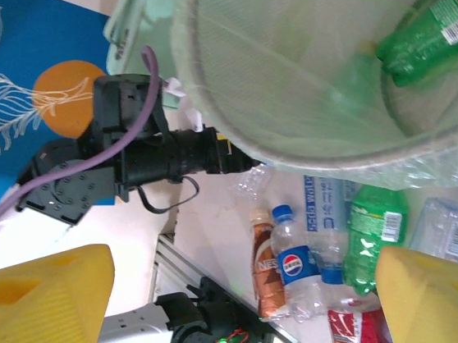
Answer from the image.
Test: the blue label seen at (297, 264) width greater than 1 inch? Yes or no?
Yes
